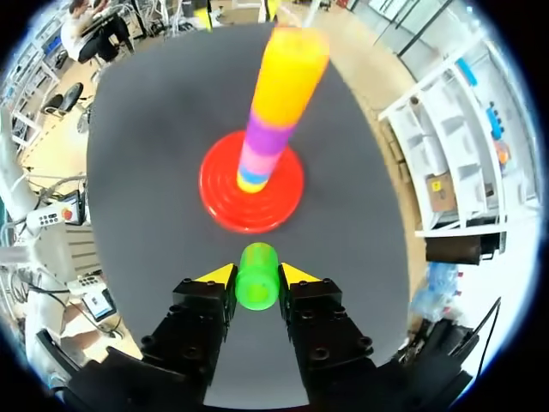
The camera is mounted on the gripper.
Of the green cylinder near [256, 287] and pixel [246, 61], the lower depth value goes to the green cylinder near [256, 287].
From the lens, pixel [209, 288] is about 8.0 cm away.
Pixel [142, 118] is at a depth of 29.5 cm.
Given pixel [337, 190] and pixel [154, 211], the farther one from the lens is pixel [337, 190].
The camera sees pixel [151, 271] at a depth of 26.6 cm.
